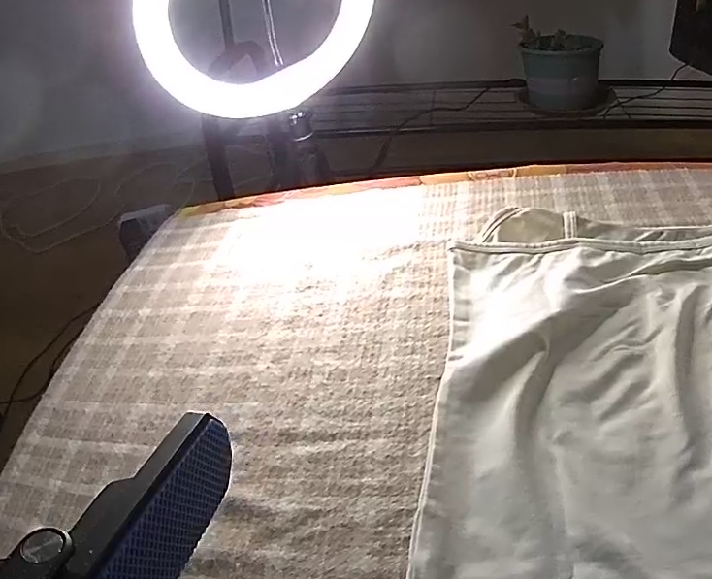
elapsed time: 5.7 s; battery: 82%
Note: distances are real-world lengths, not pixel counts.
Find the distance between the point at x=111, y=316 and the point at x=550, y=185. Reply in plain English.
The actual distance between the point at x=111, y=316 and the point at x=550, y=185 is close to 45.7 centimeters.
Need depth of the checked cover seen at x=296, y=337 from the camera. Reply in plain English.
From where the picture was taken, the checked cover seen at x=296, y=337 is about 46.2 centimeters away.
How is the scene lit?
A bright lamp overexposes part of the cloth near it, while the background stays dim.
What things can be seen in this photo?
A lit ring light, a potted plant, a white garment on a checked cloth, some cables and part of a dark gripper are in view.
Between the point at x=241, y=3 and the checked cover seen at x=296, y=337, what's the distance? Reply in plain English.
The vector from the point at x=241, y=3 to the checked cover seen at x=296, y=337 has a length of 83.4 centimeters.
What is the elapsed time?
5.7 s
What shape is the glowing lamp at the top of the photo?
It is ring-shaped, with its top cut off by the edge of the photo.
